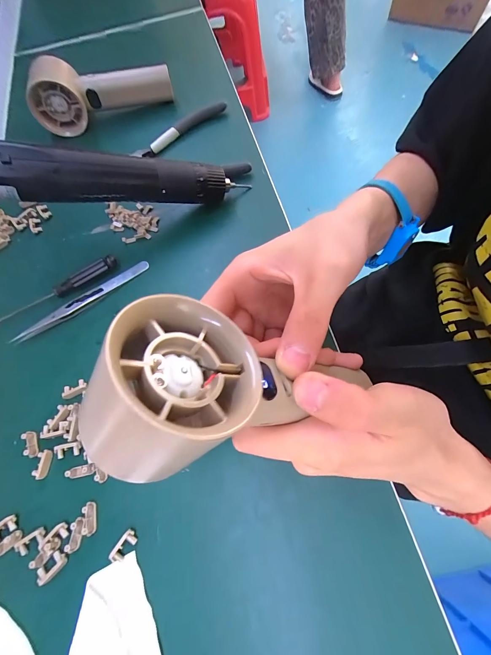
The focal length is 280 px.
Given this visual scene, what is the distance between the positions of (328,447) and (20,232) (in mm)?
353

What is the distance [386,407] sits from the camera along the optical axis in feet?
0.408

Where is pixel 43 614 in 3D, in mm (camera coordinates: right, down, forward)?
(-126, 179, 174)

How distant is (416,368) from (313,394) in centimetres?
22.2

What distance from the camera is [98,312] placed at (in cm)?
25.3

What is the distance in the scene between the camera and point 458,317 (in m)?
0.296

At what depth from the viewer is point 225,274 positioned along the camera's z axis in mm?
168

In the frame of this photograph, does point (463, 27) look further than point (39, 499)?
Yes

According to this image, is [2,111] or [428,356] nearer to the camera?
[428,356]

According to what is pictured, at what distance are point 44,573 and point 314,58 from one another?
1.819 m

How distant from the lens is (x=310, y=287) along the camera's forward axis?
0.143m

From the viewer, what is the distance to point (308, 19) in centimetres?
120.7

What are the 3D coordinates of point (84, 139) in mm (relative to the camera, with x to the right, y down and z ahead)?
(-203, -238, 354)

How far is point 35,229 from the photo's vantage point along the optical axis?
28.7 centimetres

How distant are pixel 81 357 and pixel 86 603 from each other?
16.5cm

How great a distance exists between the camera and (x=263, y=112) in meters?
1.416

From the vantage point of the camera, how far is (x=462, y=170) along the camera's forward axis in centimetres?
23.7

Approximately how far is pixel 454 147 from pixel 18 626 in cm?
47.3

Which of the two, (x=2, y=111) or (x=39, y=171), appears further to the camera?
(x=2, y=111)

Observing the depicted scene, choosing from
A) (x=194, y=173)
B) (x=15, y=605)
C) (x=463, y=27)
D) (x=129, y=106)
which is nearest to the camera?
(x=15, y=605)

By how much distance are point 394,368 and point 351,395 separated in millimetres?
211

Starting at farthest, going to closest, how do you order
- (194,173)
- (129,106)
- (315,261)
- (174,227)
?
(129,106) → (174,227) → (194,173) → (315,261)

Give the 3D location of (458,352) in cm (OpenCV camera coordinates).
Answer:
(21.3, 2.5, 28.0)
